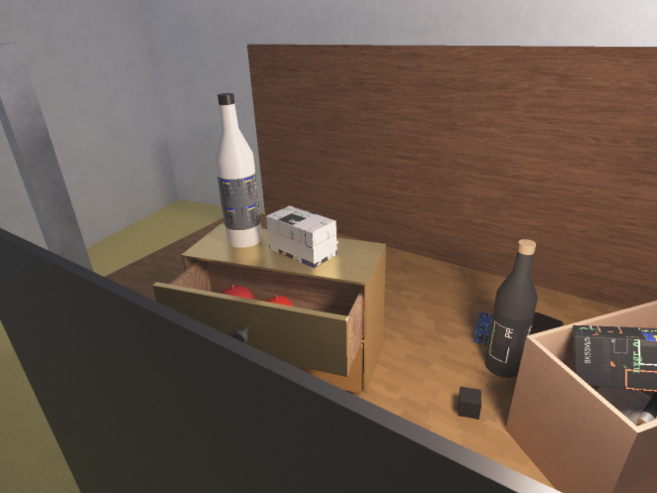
The vector from the bottle at pixel (236, 180) to the point at (548, 170) has a length of 87.6 cm.
Looking through the camera, the point at (287, 460) is about 60.1 cm away.
The bottle at pixel (236, 180) is at a depth of 86.8 cm.
Looking through the camera, the point at (479, 359) is about 100.2 cm away.
The camera's distance to the point at (548, 170) is greater than its distance to the point at (523, 339) by 34.3 cm.
The box at pixel (302, 235) is at a depth of 83.8 cm.
Between the point at (414, 143) and the point at (503, 399), the one that lies farther from the camera is the point at (414, 143).
From the viewpoint of this photo, the point at (575, 159) is 120.1 cm away.
